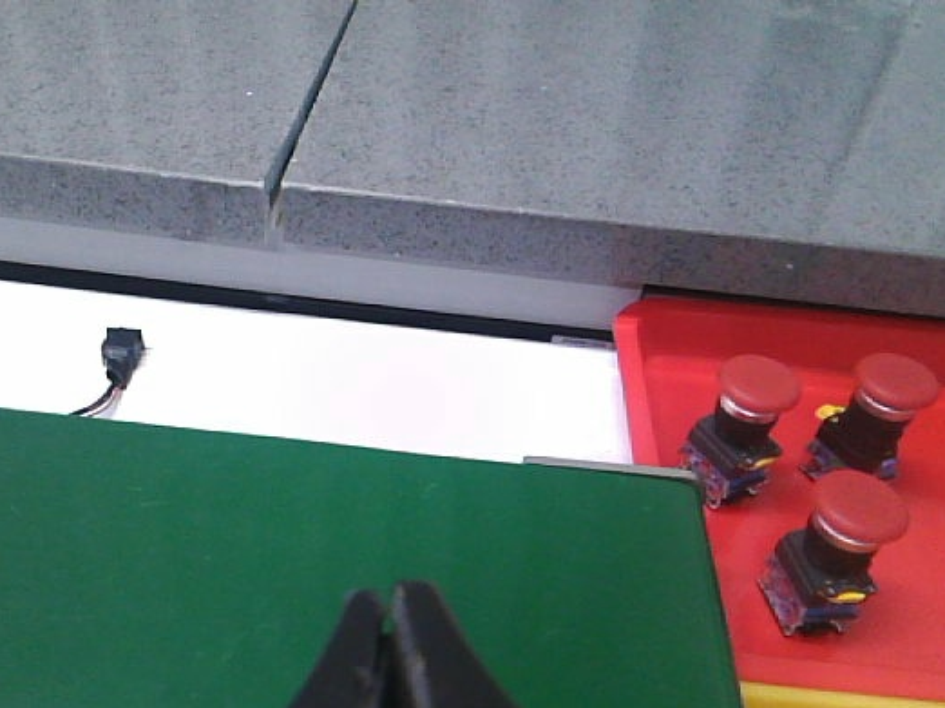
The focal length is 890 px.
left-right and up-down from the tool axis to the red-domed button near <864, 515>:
right by 7.6 inches / down by 3.8 inches
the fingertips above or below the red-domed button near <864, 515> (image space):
below
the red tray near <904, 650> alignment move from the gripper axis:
right by 9.1 inches / down by 6.8 inches
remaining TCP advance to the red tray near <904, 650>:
9.8 inches
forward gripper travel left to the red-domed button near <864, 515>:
9.1 inches
